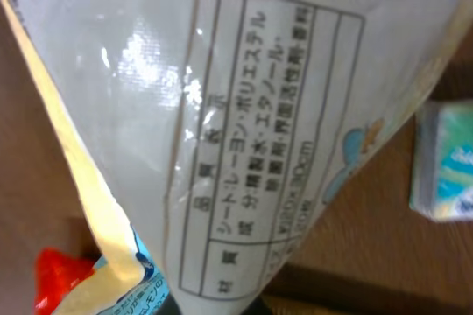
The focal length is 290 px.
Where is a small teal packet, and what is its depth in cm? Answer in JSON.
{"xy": [455, 166], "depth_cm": 17.4}
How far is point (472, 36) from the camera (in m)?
0.19
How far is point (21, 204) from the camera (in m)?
0.20
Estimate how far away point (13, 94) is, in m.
0.18
